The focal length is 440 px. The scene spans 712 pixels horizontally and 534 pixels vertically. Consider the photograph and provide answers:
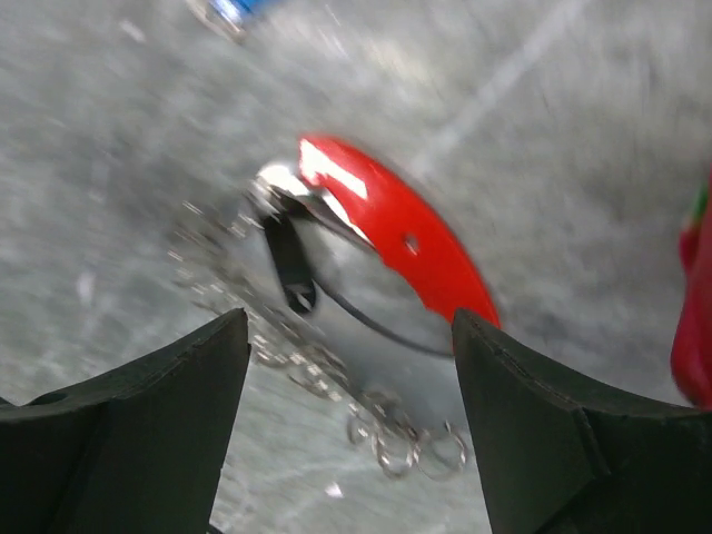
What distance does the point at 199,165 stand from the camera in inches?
8.05

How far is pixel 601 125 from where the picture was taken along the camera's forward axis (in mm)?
152

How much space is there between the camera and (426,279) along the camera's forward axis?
18.2 centimetres

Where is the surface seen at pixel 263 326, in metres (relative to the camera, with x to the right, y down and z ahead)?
(-0.050, 0.031, 0.216)

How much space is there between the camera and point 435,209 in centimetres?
17.7

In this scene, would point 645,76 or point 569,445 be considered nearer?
point 569,445

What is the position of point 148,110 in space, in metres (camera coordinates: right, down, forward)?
(-0.102, -0.073, 0.205)

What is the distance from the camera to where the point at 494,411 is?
10.3 cm

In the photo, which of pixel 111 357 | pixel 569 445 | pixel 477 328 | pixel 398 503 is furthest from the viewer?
pixel 111 357

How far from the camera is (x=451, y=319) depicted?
0.18m

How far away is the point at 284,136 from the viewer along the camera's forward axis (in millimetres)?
188

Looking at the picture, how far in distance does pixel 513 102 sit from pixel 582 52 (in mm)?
27

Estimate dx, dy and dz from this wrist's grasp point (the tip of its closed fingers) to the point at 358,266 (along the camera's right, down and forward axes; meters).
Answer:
(0.003, -0.018, 0.044)

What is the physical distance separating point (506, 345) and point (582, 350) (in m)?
0.09

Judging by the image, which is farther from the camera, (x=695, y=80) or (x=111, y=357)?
(x=111, y=357)

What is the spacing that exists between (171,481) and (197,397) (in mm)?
19

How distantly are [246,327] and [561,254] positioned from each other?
0.391ft

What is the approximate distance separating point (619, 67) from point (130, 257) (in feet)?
0.77

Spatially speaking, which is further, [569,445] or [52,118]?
[52,118]

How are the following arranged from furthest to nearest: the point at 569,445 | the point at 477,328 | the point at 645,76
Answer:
the point at 645,76 > the point at 477,328 > the point at 569,445

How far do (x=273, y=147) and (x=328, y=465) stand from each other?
0.16 m

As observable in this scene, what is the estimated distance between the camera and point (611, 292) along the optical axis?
165 mm

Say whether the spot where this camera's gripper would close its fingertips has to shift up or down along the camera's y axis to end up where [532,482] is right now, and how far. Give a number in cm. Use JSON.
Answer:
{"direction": "down", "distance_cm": 2.2}

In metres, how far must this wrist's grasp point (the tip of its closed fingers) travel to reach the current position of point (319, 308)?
0.06

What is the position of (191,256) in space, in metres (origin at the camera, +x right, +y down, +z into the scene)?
(-0.086, -0.004, 0.219)

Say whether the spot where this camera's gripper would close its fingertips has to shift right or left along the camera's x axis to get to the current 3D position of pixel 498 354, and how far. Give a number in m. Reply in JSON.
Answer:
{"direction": "right", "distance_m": 0.037}

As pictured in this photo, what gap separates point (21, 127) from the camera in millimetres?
231
